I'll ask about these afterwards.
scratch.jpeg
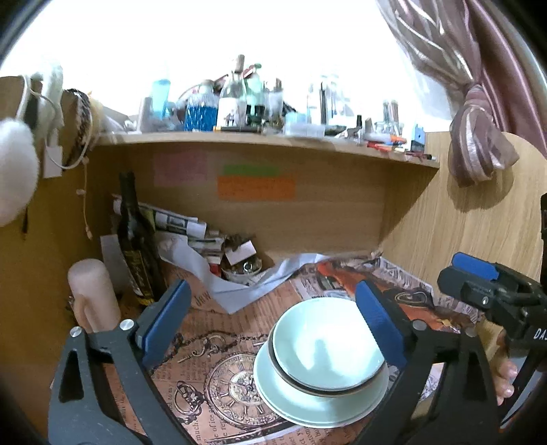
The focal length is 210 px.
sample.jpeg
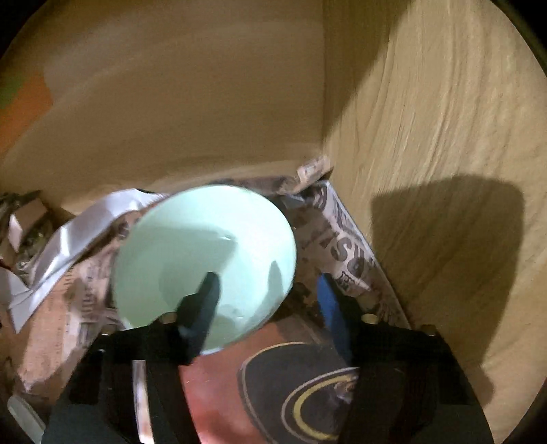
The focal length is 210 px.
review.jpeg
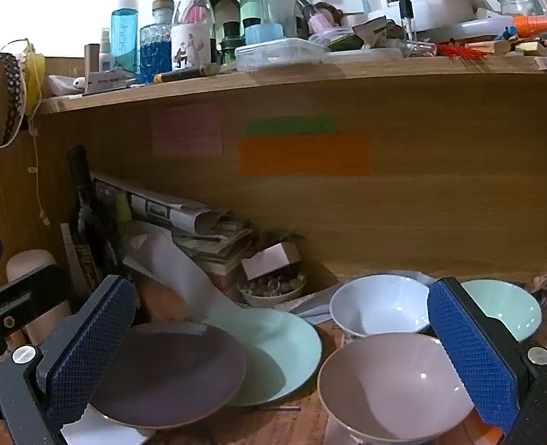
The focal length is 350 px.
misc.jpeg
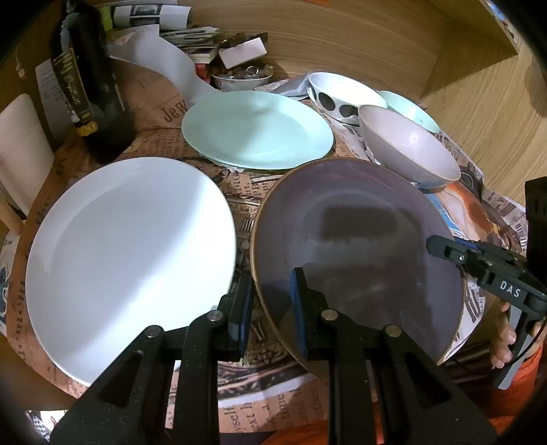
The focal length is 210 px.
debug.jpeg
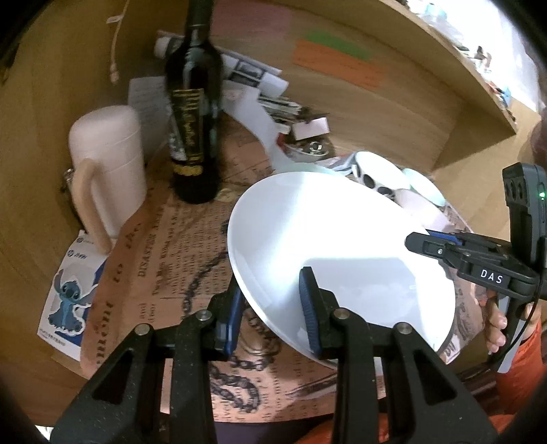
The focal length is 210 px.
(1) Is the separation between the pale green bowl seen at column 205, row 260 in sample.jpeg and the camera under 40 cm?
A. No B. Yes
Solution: B
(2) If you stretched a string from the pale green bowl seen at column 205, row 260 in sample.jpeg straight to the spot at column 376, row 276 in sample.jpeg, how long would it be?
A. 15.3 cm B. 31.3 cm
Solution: A
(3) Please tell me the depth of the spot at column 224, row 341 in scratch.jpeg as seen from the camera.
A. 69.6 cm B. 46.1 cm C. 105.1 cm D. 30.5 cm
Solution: D
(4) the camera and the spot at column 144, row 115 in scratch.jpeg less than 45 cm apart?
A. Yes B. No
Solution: A
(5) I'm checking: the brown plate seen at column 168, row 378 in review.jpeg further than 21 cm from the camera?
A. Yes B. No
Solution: A
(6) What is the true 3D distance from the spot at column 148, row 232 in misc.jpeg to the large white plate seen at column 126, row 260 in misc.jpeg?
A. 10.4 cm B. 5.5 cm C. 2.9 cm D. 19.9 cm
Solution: C
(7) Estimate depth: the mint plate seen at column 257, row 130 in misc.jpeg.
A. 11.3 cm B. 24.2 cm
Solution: B
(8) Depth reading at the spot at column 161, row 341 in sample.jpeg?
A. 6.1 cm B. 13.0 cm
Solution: A
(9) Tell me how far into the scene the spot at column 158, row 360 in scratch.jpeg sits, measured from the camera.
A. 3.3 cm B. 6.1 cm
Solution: B
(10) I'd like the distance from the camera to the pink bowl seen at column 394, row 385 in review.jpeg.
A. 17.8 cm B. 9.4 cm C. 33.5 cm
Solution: C
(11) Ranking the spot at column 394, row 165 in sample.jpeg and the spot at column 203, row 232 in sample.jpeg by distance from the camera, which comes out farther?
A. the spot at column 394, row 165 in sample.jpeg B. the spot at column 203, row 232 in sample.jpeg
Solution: B
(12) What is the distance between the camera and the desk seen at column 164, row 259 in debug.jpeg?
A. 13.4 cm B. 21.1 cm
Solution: B
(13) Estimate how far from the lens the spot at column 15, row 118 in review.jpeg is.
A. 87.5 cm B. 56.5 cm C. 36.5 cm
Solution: C
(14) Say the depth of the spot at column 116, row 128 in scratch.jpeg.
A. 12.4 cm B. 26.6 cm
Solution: B
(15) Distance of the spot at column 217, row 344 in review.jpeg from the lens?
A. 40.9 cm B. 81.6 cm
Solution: A
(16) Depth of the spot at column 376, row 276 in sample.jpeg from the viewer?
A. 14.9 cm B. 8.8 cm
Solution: A
